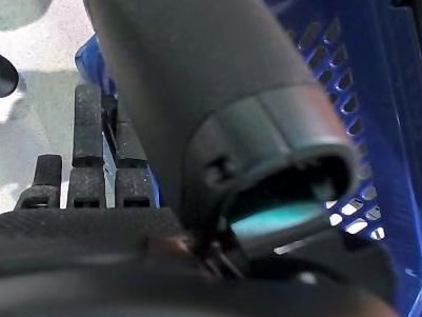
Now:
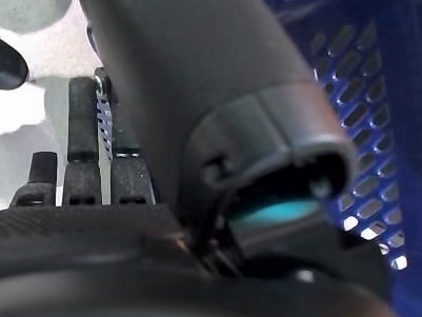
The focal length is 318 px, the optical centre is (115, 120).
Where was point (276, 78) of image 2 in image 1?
on the gripper
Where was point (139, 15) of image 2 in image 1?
on the gripper
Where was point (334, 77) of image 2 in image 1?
hidden
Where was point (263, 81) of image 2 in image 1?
on the gripper
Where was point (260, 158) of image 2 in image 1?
on the gripper
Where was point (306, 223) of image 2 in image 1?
on the gripper
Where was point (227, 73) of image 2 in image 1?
on the gripper
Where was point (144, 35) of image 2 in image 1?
on the gripper
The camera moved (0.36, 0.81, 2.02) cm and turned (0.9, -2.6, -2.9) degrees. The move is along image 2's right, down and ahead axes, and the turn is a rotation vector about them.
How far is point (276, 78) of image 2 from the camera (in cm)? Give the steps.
In image 1: it moves with the camera, so can't triangulate
Estimated depth ≈ 5.5 cm
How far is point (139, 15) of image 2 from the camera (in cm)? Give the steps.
In image 1: it moves with the camera, so can't triangulate
Estimated depth ≈ 6.5 cm
